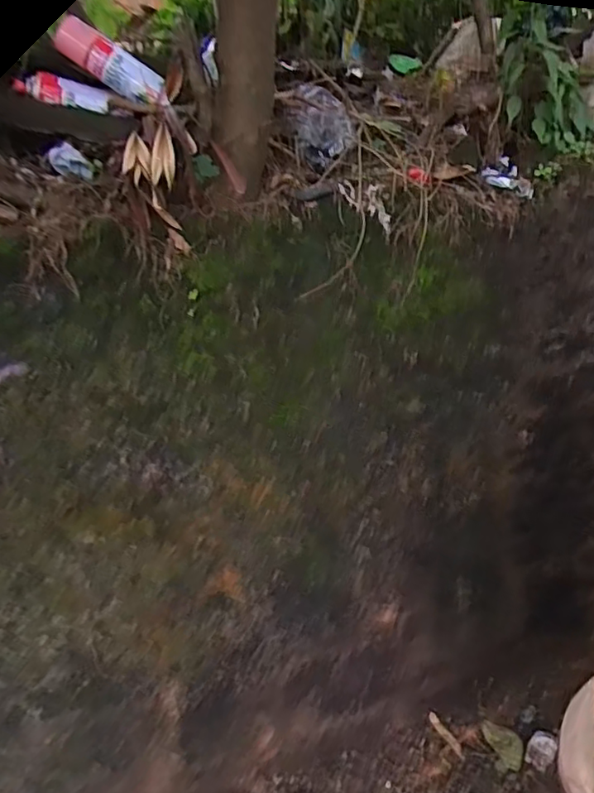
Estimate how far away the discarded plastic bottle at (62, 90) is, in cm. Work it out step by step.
Endpoints: (13, 80), (109, 110)
Actual size ≈ 18.6 cm
Apparent size = √((109 - 13)² + (110 - 80)²) = 101 px
Focal length ≈ 600 px
Depth = focal length · actual size / apparent size = 600 · 18.6 / 101 = 110.5 cm
